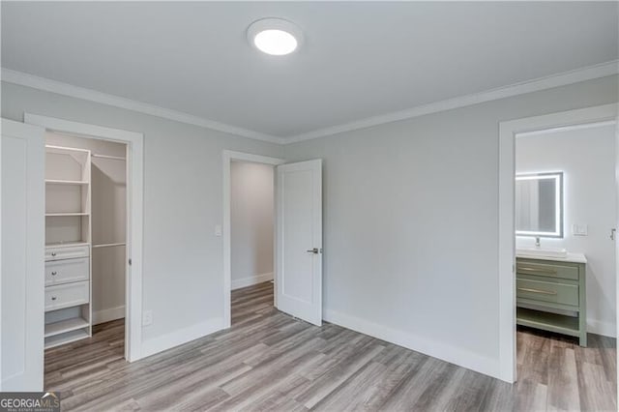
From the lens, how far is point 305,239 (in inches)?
147

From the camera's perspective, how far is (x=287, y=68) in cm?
205

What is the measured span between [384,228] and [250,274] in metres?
3.11

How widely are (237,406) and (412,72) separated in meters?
2.70

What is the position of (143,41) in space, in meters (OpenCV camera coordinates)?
(-0.97, -0.96, 1.72)

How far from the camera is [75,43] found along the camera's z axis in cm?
175

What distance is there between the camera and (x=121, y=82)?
2305mm

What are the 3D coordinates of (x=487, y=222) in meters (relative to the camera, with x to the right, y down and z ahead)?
(1.52, 0.14, 2.50)

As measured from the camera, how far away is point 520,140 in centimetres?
375

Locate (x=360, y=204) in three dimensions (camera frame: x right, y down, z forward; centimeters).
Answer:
(58, -2, 338)

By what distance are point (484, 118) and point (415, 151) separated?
0.64 m

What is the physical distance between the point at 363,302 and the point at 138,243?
2.40m

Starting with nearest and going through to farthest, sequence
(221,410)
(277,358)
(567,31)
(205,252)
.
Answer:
(567,31) < (221,410) < (277,358) < (205,252)

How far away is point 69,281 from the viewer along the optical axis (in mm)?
3102

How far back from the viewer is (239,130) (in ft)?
11.8

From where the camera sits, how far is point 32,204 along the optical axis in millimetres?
2080

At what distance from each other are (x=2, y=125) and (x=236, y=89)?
5.10ft

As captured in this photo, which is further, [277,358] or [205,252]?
[205,252]

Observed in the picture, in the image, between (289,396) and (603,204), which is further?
(603,204)

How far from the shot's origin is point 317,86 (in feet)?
7.79

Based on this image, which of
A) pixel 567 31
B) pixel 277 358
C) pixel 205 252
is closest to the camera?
pixel 567 31

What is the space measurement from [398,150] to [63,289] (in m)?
3.79

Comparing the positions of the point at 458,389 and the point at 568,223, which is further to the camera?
the point at 568,223
